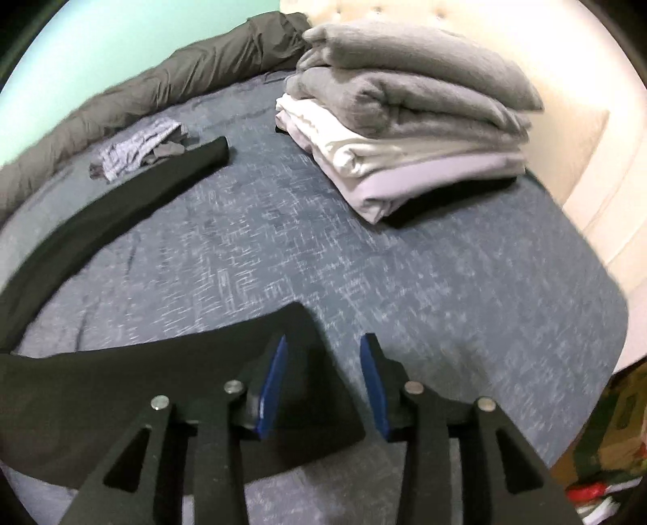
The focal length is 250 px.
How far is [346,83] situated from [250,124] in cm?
38.2

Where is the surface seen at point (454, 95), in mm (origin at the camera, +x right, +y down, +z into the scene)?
(105, -147, 138)

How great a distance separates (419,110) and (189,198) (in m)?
0.304

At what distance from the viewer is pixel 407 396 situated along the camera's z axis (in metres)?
0.072

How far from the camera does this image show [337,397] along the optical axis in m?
0.148

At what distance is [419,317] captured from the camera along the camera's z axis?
18.0cm

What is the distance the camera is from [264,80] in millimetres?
620

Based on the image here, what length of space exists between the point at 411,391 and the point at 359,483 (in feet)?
0.335

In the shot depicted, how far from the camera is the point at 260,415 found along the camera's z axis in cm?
6.8

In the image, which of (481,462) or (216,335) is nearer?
(481,462)

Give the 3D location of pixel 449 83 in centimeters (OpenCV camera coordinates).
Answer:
(10.3, -15.8, 13.5)

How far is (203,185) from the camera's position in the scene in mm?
312

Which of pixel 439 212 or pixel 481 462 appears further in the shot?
pixel 439 212

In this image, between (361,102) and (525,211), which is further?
(525,211)

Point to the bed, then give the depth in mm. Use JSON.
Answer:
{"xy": [404, 282], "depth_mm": 199}

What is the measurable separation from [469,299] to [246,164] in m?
0.334

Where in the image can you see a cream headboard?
(586, 101)

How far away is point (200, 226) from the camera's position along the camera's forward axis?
0.266m

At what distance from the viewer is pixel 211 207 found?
283 mm
